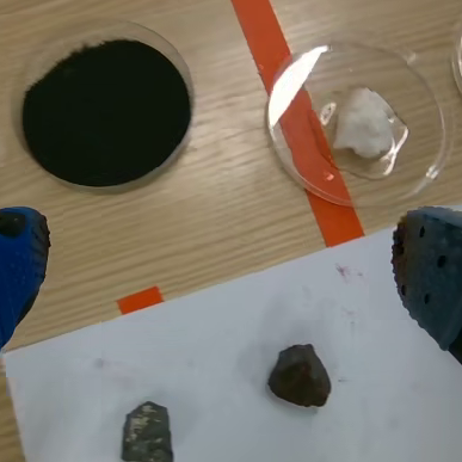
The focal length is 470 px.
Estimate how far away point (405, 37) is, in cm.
25.0
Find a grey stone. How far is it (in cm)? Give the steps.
Location: (146, 435)
Edges: (122, 436), (171, 436)
Apparent span = 171 - 122 = 49 px
Real span ~ 2.0 cm
Distance = focal length * real span / apparent span = 470 * 2.0 / 49 = 19.2 cm
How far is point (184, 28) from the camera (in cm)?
24.9
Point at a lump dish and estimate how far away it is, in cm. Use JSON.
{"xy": [357, 123], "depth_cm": 22.3}
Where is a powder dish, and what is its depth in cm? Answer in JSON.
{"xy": [105, 111], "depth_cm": 23.4}
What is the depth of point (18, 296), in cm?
10.2
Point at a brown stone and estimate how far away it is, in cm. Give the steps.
Location: (300, 375)
Edges: (276, 364), (330, 385)
Apparent span = sqrt((330 - 276)**2 + (385 - 364)**2) = 58 px
Real span ~ 2.5 cm
Distance = focal length * real span / apparent span = 470 * 2.5 / 58 = 20.3 cm
